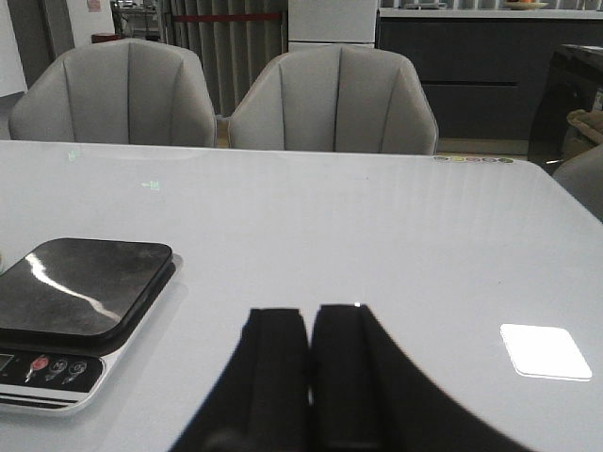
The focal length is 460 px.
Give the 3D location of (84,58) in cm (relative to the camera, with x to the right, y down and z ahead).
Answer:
(-53.6, -39.1, 117.1)

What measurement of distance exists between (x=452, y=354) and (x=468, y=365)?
16 mm

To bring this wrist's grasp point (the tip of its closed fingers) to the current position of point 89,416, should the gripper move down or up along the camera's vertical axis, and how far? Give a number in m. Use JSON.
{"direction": "down", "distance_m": 0.107}

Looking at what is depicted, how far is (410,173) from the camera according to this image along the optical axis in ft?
2.541

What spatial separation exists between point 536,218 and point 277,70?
0.729 m

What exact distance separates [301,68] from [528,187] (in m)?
0.637

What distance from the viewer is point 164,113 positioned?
3.804 ft

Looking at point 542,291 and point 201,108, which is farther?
point 201,108

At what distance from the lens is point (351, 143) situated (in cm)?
114.8

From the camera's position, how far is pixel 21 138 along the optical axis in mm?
1103

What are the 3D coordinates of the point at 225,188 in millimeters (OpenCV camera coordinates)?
(-113, -41, 714)

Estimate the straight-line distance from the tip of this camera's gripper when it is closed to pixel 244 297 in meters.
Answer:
0.343

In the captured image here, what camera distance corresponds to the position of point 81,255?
446 mm

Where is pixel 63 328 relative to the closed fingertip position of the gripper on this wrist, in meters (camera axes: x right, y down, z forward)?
(-0.179, 0.053, 0.233)

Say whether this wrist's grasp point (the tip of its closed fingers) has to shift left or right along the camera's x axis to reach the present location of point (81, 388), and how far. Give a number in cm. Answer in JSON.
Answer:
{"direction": "left", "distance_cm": 14.9}

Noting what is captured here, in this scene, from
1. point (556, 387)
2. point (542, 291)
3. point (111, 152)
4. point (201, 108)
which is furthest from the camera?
point (201, 108)

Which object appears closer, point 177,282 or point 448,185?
point 177,282

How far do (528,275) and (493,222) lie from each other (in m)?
0.126

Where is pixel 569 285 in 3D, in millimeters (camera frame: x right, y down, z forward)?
(274, 71, 473)

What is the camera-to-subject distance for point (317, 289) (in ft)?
1.525

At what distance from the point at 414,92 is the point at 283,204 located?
1.790ft

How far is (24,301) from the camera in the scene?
380 millimetres

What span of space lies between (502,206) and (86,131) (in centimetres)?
100.1

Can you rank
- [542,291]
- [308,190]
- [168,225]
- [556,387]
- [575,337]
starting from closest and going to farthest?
1. [556,387]
2. [575,337]
3. [542,291]
4. [168,225]
5. [308,190]

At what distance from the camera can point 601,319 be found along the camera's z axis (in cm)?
42.4

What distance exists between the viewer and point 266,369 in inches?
3.37

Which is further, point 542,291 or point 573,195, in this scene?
point 573,195
